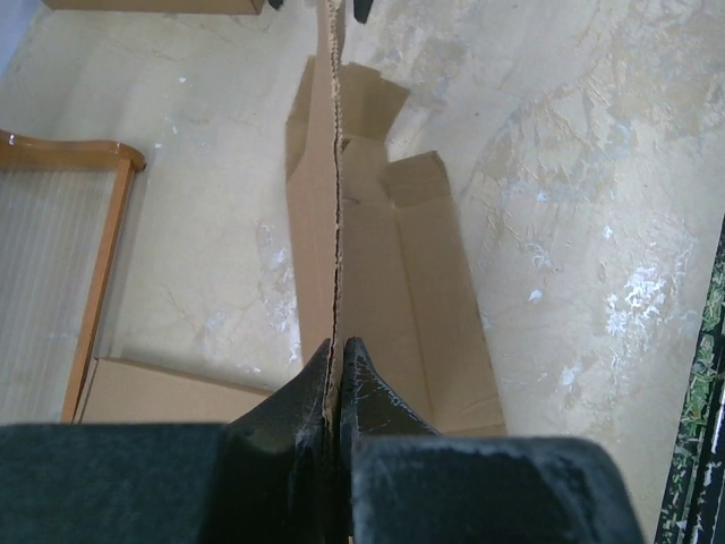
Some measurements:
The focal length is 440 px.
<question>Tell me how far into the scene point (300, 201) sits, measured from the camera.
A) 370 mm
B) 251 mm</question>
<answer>A)</answer>
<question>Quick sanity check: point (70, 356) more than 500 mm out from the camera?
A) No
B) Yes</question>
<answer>A)</answer>
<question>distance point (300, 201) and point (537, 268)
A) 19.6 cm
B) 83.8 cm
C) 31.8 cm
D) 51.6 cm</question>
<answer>A)</answer>
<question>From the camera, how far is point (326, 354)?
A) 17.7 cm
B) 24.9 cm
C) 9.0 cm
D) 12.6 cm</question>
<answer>D)</answer>
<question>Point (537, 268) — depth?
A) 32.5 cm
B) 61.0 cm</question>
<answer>A)</answer>
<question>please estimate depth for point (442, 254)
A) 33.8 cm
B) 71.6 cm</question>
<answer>A)</answer>
